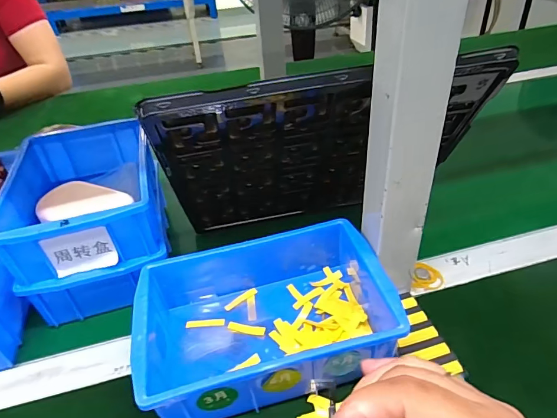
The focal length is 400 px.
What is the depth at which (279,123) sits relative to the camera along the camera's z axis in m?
0.32

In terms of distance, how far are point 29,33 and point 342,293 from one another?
0.94 m

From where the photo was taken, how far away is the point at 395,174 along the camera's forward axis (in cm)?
29.2

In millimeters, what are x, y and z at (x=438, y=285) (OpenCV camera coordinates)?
(158, 75, 388)

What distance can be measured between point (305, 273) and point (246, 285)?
60mm

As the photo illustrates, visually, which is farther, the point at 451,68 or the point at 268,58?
the point at 268,58

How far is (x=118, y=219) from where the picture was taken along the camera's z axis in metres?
0.34

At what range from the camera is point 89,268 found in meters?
0.36

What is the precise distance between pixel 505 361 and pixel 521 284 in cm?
9.2

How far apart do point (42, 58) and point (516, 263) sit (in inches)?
40.28

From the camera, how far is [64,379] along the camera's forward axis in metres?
0.34

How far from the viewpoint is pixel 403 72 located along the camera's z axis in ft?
0.81

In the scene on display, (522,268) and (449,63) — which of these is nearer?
(449,63)

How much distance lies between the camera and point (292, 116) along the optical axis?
315 millimetres

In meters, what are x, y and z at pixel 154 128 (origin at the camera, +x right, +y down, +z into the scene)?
(-0.088, -0.058, 0.287)

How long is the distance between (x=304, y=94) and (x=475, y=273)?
258 millimetres

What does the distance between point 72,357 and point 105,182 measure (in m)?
0.23

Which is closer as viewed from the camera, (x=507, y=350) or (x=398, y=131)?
(x=398, y=131)

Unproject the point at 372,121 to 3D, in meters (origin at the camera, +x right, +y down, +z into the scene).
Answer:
(0.072, -0.067, 0.301)

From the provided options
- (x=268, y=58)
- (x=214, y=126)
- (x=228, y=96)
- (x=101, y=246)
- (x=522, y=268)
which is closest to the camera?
(x=228, y=96)

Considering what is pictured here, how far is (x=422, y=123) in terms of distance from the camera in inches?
10.74

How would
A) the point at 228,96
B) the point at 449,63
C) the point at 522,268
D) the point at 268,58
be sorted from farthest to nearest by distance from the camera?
the point at 268,58
the point at 522,268
the point at 228,96
the point at 449,63

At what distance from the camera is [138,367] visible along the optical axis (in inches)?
11.01
